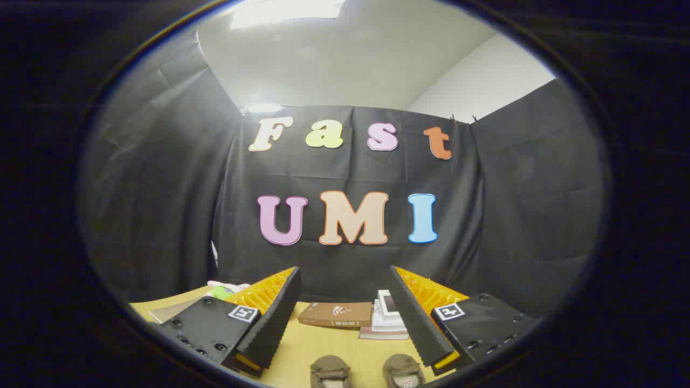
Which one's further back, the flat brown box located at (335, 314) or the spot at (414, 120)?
The spot at (414, 120).
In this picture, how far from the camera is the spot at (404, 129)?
Its depth is about 109.7 cm.
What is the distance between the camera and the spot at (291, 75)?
It's 179.7 cm away.
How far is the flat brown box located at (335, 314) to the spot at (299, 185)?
Looks like 80.9 cm.
